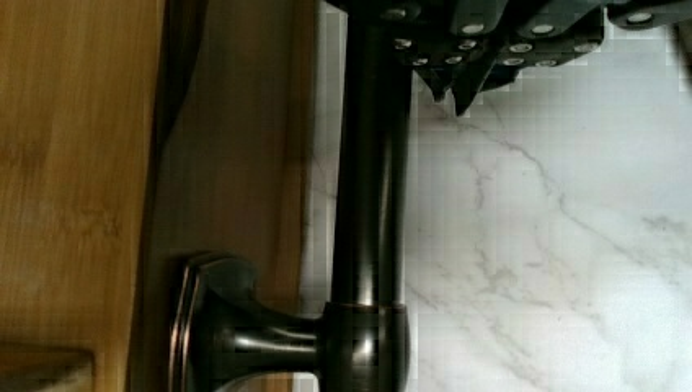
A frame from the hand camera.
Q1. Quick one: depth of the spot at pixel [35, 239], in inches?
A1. I'd estimate 4.3 in.

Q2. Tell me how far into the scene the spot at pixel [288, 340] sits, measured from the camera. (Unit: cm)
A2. Estimated at 13.1 cm.

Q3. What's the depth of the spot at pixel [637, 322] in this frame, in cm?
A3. That's 20.5 cm.

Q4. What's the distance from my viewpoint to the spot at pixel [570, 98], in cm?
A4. About 22.2 cm.

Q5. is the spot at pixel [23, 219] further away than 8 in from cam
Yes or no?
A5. no

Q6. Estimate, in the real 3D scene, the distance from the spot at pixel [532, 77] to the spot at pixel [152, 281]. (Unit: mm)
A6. Around 183 mm.

